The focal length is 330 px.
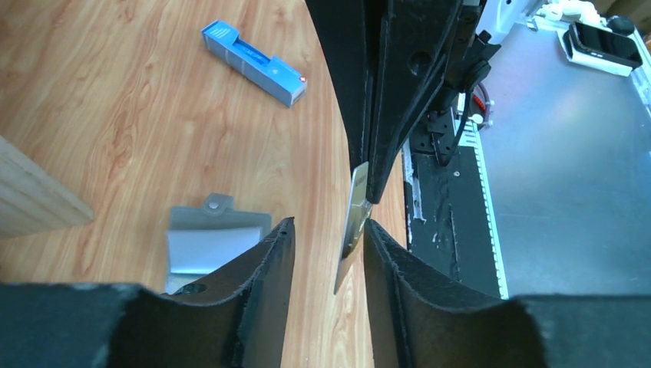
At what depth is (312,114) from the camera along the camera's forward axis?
18.97 inches

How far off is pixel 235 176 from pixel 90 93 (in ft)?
0.726

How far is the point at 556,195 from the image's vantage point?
1.653 ft

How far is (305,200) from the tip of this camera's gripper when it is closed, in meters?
0.275

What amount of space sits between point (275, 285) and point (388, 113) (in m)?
0.081

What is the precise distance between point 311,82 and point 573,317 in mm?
509

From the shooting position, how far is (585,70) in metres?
0.660

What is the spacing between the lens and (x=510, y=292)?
0.420 meters

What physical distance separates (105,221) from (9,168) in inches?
5.07

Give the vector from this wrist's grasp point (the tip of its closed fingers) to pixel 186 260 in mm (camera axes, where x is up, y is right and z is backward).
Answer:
(-59, -149, -195)

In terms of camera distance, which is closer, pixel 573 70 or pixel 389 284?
pixel 389 284

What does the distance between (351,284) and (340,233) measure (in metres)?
0.063

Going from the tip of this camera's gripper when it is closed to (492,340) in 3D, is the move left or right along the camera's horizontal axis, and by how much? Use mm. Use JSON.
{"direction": "right", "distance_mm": 20}

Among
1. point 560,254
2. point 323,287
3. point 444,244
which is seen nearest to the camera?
point 323,287

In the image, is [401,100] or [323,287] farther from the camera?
[323,287]

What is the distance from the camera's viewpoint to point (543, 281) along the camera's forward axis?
436 mm

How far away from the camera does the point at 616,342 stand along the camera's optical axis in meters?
0.030

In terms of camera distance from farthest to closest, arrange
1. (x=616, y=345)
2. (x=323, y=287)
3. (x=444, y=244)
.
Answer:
(x=444, y=244)
(x=323, y=287)
(x=616, y=345)

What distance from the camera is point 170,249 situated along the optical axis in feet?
1.084

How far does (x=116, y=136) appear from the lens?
16.12 inches

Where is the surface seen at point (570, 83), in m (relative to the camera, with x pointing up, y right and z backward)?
(0.199, 0.461, -0.631)

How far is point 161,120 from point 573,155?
639 millimetres

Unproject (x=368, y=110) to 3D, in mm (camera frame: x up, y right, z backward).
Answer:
(32, 16, -139)

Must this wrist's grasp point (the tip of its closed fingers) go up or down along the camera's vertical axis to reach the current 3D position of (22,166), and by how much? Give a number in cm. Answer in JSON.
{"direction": "up", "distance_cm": 3.3}

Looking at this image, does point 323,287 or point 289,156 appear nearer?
point 323,287

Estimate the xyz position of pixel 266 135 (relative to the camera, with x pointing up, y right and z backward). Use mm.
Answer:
(71, -88, -452)

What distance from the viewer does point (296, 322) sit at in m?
0.359
